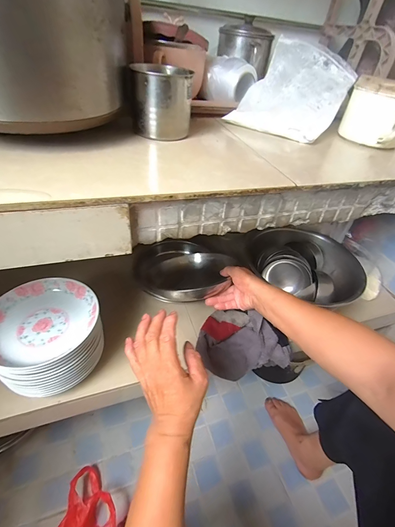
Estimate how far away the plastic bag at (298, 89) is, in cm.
49.8
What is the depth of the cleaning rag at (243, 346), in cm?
54.7
